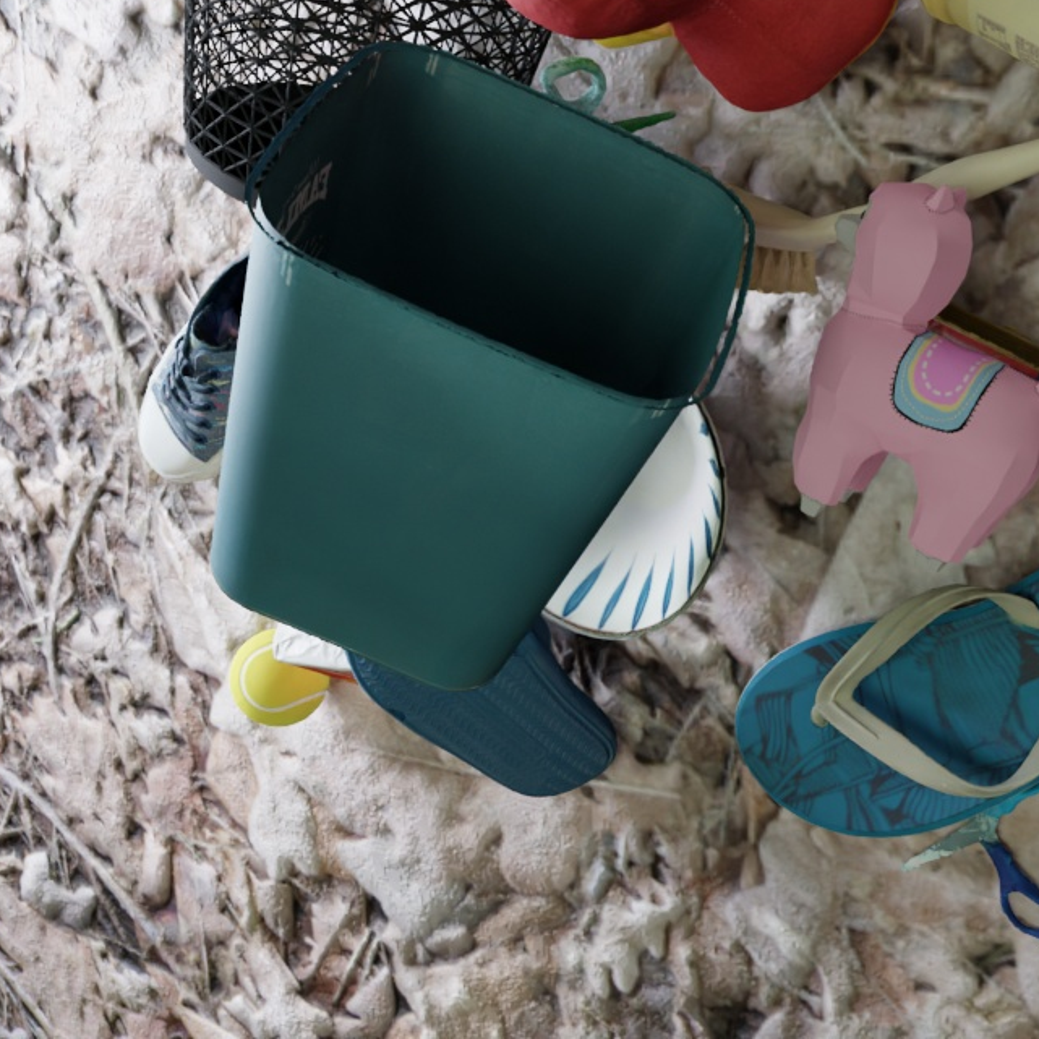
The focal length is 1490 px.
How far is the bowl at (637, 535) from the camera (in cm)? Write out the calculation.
Edges: (706, 410), (556, 624)
True size parallel to the image plane ≈ 14.2 cm
Size in the image = √((706 - 556)² + (624 - 410)²) = 261 px
Distance = focal length × true size / size in the image = 1490 × 14.2 / 261 = 81.1 cm
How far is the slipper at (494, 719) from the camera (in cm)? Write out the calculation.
Edges: (349, 654), (616, 751)
True size parallel to the image plane ≈ 16.4 cm
Size in the image = √((616 - 349)² + (751 - 654)²) = 284 px
Distance = focal length × true size / size in the image = 1490 × 16.4 / 284 = 86.0 cm
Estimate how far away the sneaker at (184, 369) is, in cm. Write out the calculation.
Edges: (236, 260), (206, 479)
True size parallel to the image plane ≈ 14.0 cm
Size in the image = √((236 - 206)² + (479 - 260)²) = 221 px
Distance = focal length × true size / size in the image = 1490 × 14.0 / 221 = 94.4 cm
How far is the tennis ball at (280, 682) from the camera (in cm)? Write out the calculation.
Edges: (234, 652), (312, 714)
True size parallel to the image plane ≈ 6.6 cm
Size in the image = √((312 - 234)² + (714 - 652)²) = 100 px
Distance = focal length × true size / size in the image = 1490 × 6.6 / 100 = 98.3 cm
